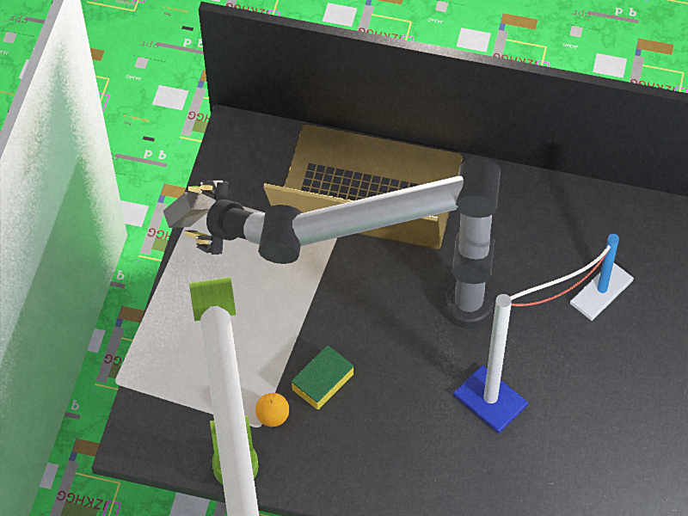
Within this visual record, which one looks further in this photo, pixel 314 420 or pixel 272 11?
pixel 272 11

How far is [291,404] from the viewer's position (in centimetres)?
355.4

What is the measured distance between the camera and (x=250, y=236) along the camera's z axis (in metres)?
3.324

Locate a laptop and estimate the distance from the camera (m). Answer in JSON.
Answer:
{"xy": [364, 177], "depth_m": 3.795}

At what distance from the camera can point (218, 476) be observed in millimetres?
3449

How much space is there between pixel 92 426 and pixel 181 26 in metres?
1.136

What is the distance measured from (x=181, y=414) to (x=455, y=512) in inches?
21.44

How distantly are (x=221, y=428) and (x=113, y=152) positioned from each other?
1739 millimetres

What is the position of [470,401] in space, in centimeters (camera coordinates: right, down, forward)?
(23.7, 26.7, 353.8)

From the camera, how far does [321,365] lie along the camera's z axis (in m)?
3.555

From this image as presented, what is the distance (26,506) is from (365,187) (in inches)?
41.25

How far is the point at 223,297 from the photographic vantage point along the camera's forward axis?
10.081ft

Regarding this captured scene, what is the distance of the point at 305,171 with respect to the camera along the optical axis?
380.4cm

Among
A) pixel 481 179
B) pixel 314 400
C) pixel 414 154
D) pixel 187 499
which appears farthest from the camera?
pixel 187 499

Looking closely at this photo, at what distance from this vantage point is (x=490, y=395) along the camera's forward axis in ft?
11.505

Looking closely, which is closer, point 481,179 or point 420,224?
point 481,179

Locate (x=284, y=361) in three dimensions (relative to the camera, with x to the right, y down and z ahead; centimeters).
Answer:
(-11.3, 19.7, 359.9)

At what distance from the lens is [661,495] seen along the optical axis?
3455 millimetres
